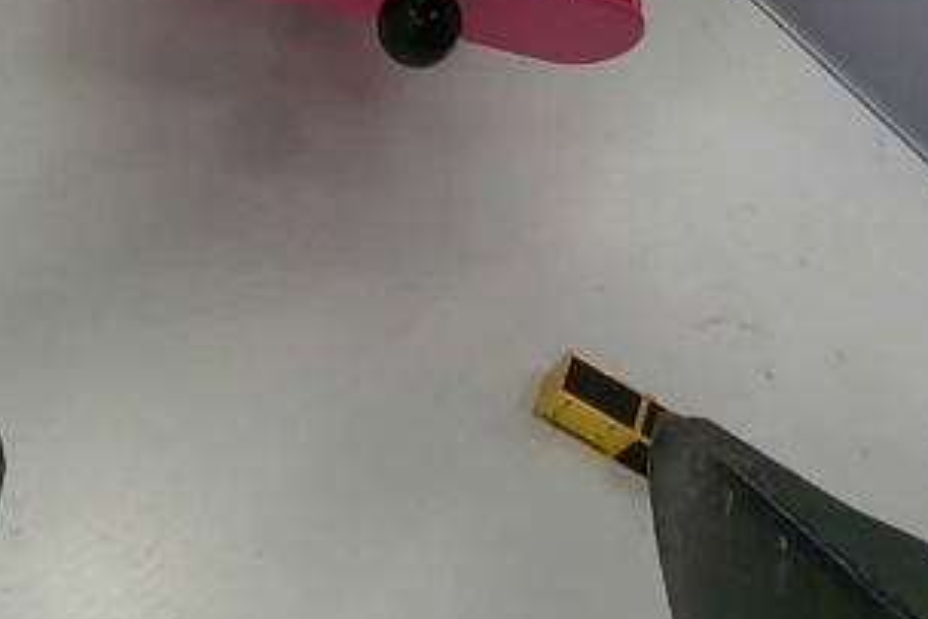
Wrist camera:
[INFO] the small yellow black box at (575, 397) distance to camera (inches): 19
